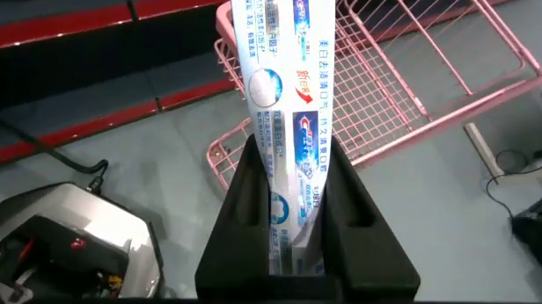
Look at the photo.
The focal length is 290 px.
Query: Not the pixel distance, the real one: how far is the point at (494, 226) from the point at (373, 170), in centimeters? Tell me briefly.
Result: The distance separating the point at (494, 226) and the point at (373, 170) is roughly 66.0cm.
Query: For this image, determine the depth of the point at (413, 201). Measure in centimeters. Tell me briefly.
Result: The camera sees the point at (413, 201) at a depth of 127.5cm.
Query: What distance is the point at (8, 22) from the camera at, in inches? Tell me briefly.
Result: Along the camera's viewing axis, the point at (8, 22) is 22.6in out.
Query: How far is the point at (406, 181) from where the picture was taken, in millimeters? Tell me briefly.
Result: Along the camera's viewing axis, the point at (406, 181) is 1287mm out.
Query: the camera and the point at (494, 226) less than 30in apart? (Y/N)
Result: N.
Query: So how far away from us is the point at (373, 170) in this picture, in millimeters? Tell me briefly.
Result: Along the camera's viewing axis, the point at (373, 170) is 1256mm out.
